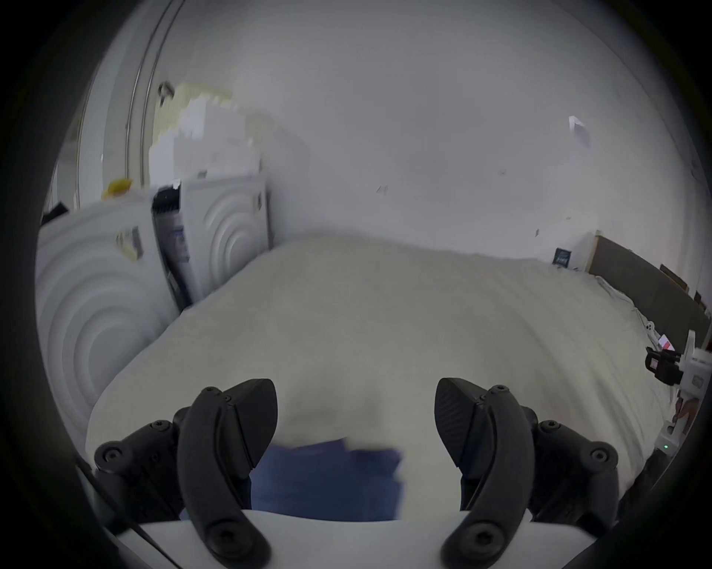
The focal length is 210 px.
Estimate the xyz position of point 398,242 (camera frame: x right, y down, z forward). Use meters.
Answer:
(0.227, -0.234, 1.109)

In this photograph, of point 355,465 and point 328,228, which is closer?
point 355,465

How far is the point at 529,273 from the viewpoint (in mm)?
776

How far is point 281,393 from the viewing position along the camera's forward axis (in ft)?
0.92

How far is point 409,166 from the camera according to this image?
923mm

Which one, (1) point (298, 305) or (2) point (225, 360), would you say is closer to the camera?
(2) point (225, 360)

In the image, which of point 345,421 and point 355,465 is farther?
point 345,421

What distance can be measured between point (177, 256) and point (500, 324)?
0.98 meters

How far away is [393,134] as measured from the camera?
85.7 cm

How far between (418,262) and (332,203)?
22.71 inches

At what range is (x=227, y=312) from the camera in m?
0.44

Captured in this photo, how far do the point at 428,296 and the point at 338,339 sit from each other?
29.0 cm

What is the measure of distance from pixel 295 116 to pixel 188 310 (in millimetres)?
1058

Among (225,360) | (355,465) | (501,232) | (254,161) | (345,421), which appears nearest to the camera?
(355,465)

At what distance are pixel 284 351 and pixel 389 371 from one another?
190 millimetres

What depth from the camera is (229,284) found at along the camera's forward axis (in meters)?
0.55

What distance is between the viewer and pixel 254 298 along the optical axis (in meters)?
0.50

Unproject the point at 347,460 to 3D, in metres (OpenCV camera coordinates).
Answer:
(-0.010, 0.203, 0.189)

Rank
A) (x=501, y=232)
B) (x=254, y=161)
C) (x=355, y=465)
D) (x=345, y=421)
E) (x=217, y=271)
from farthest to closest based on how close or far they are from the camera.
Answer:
(x=501, y=232) → (x=254, y=161) → (x=217, y=271) → (x=345, y=421) → (x=355, y=465)

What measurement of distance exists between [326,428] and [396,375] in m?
0.14

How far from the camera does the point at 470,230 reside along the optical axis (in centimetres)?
101.9

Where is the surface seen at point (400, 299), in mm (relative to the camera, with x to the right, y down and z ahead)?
(112, 36, 533)

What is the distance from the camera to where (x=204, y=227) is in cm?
57.8
